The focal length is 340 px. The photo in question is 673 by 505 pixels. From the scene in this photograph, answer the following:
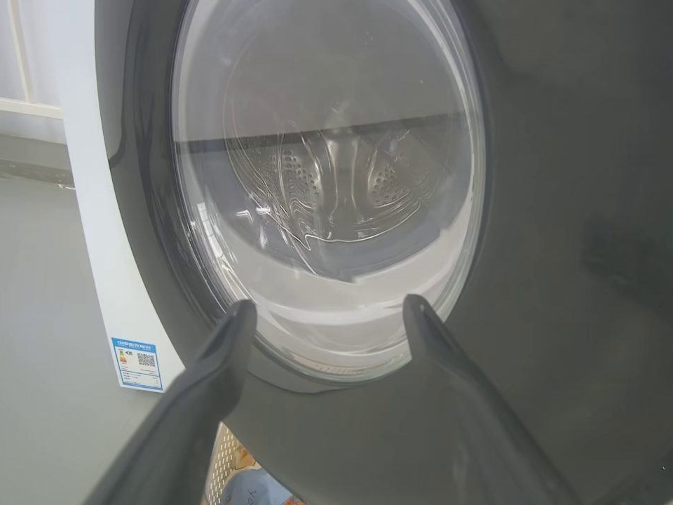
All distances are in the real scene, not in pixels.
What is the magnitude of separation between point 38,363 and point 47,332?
8.1 cm

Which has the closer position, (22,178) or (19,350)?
(19,350)

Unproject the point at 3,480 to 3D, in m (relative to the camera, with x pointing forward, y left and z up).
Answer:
(0.430, 0.452, -0.307)

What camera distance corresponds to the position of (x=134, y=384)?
56.0 cm

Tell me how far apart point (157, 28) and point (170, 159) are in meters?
0.118

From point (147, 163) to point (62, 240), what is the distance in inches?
31.83

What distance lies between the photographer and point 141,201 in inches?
14.77

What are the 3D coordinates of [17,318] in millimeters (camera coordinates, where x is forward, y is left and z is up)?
(682, 652, -133)

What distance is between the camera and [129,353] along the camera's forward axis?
1.718ft

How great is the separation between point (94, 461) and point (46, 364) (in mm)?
235

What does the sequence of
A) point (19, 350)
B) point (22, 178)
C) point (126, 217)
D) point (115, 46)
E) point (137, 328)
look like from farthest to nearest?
point (22, 178) > point (19, 350) > point (137, 328) > point (126, 217) > point (115, 46)

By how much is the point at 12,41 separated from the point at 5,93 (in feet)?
0.593

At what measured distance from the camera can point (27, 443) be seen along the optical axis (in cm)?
47.9

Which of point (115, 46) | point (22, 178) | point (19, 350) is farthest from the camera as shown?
point (22, 178)

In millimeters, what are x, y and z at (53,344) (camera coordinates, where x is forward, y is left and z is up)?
(644, 544, -176)

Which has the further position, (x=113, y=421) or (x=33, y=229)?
(x=33, y=229)

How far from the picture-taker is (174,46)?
320 mm

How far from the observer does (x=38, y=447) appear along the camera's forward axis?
0.477 m

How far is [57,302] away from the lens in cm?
74.0

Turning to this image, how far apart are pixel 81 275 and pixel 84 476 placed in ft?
1.716

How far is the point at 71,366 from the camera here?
1.993ft

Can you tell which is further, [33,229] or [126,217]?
[33,229]

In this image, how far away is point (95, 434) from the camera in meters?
0.510
